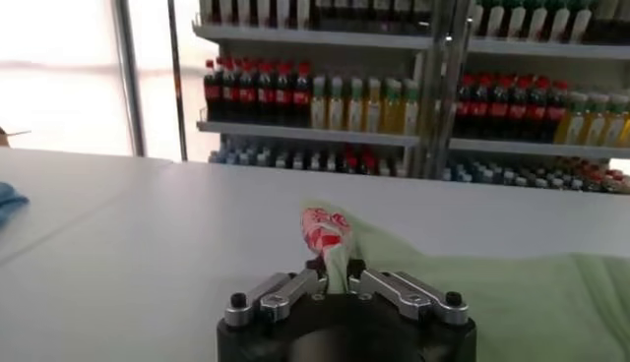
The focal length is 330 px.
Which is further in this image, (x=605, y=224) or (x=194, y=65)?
(x=194, y=65)

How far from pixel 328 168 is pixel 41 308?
1.101 metres

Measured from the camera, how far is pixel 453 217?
0.450 metres

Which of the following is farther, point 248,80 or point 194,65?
point 194,65

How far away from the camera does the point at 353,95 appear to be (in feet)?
4.018

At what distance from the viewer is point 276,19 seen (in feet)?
3.876

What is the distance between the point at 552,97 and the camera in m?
1.189

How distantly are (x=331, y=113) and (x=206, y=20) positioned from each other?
0.577 metres

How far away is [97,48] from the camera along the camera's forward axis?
1.797m

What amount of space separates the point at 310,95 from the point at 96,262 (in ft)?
3.394

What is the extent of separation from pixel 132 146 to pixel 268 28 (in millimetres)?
1269

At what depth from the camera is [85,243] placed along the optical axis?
0.350 metres

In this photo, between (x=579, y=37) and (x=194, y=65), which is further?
(x=194, y=65)

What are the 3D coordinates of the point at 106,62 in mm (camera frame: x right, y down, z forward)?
(-1179, -701, 1820)

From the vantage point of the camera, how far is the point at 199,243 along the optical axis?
0.361m

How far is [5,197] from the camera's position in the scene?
0.415 meters

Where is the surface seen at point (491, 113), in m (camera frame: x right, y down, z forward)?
(0.667, -0.274, 1.218)

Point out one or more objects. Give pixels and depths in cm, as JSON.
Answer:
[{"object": "shelves", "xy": [412, 107], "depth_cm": 121.6}]
